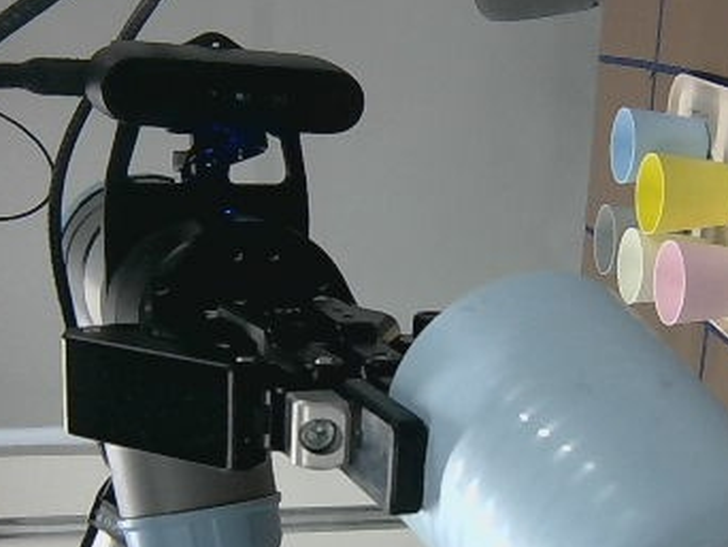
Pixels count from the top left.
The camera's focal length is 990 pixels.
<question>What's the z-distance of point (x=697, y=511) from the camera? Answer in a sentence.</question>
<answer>The distance from the camera to point (x=697, y=511) is 199 mm.</answer>
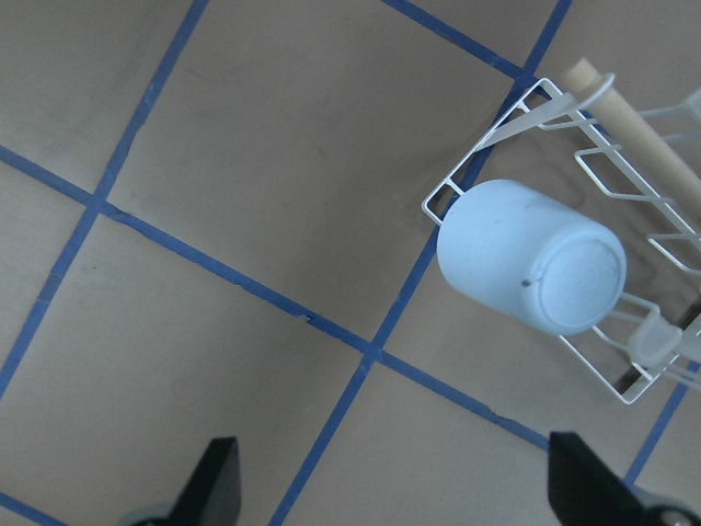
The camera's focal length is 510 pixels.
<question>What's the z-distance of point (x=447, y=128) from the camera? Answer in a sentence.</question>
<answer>The distance from the camera to point (x=447, y=128) is 387 mm.</answer>
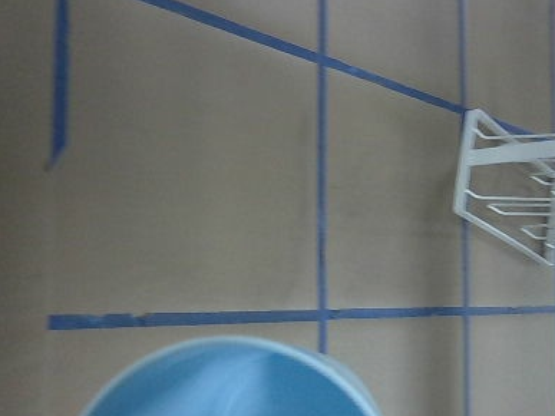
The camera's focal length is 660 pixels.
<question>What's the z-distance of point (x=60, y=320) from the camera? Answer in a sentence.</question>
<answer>The distance from the camera to point (x=60, y=320) is 436 mm.</answer>
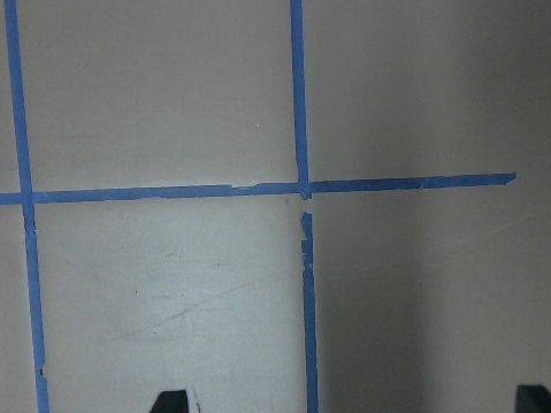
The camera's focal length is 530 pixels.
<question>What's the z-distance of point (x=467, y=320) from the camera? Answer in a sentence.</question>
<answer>The distance from the camera to point (x=467, y=320) is 467 mm.</answer>
